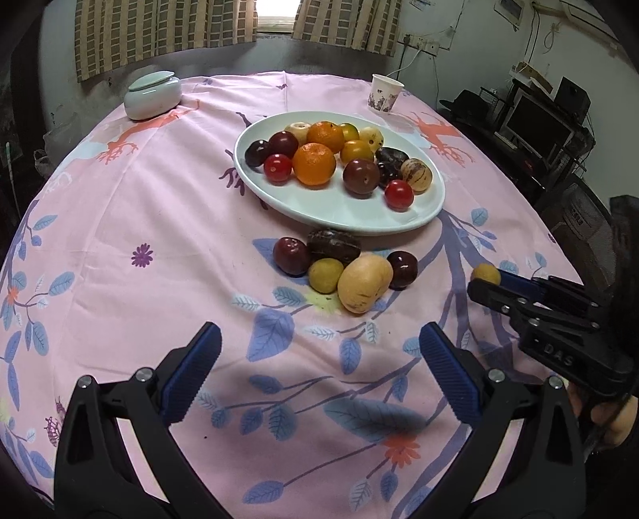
Q1. Is the gap between the camera and the dark brown fruit at 333,244 smaller than 8 cm?
A1. no

Q2. So how far is the dark brown fruit at 333,244 from the white oval plate at 347,215?
A2. 6.4 cm

Q3. Give me the depth of the small yellow-brown round fruit at 485,275.
A3. 16.2 cm

Q4. Need depth of the pale lidded jar at 153,95 from the camera.
A4. 33.2 cm

Q5. whether the spot at pixel 307,102 is farther from the viewer than the yellow pear-like fruit at 363,282
A5. yes

Q6. the white oval plate at 347,215 or the small green-yellow fruit at 326,275 nearer to camera
A6. the small green-yellow fruit

Q7. What distance separates the spot at pixel 169,208 from the camera?
A7. 22.2 cm

